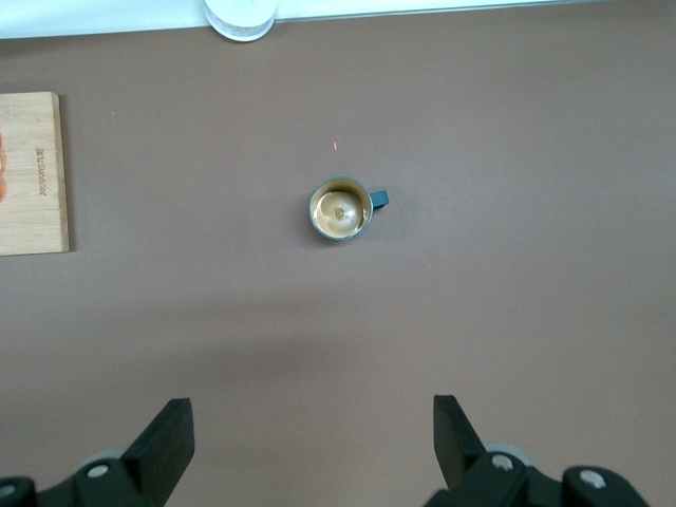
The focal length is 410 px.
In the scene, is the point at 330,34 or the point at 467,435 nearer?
the point at 467,435

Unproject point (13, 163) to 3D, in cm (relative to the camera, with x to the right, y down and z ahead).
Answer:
(-48.8, -13.7, 60.3)

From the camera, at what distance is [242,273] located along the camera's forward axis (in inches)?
24.53

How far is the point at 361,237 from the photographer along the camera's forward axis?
622mm

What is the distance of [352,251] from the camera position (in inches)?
24.50

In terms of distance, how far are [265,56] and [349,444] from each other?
0.61 m

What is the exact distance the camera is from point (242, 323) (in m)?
0.62

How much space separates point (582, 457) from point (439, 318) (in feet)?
1.01

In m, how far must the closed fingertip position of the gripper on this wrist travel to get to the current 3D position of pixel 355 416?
0.50

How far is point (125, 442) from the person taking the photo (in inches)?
24.56

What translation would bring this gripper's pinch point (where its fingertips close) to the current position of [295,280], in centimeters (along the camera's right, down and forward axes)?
(-5.8, -2.1, 45.9)

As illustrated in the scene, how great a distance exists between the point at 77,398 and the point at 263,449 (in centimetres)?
29.8

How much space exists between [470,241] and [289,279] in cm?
28.0

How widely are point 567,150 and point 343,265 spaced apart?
384 millimetres

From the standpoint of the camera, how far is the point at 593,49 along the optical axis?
0.62 m

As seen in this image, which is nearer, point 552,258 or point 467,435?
point 467,435

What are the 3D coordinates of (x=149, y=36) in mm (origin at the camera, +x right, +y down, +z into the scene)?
(-293, -336, 621)

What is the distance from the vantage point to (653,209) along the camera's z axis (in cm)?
61.8

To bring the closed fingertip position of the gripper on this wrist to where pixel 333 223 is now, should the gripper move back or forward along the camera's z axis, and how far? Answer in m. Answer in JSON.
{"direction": "forward", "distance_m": 0.452}

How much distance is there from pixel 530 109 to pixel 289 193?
389mm

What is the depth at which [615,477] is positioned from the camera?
0.310ft

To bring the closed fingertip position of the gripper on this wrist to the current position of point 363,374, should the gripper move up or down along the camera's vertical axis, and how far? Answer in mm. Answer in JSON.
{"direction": "down", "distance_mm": 122}

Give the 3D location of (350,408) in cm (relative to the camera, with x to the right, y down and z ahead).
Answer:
(1.4, 23.4, 62.3)

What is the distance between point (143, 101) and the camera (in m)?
0.62
